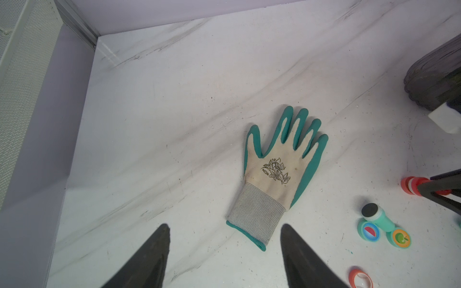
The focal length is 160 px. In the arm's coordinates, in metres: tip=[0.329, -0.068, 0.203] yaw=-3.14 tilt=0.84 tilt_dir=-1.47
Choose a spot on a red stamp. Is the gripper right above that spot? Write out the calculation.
Red stamp: pixel (411, 185)
Spot straight below the gripper: (239, 217)
Error right in the image ≈ 0.260 m
Error up in the image ≈ 0.042 m
Image right, in the arm's axes = (cos(yaw), sin(yaw)) = (cos(-3.14), sin(-3.14)) = (-1.000, -0.002)
Image up, in the arm's axes = (-sin(yaw), cos(yaw)) = (0.002, -1.000)
Move = error right × image right + error up × image up = 0.260 × (-1.000, -0.002) + 0.042 × (0.002, -1.000) = (-0.260, -0.043) m
Target = tip + move = (0.329, -0.068) + (-0.260, -0.043) = (0.069, -0.111) m
Distance to move = √((-0.260)² + (-0.043)²) = 0.264 m
Lined up (within 0.02 m)? 0.264 ≥ 0.02, so no
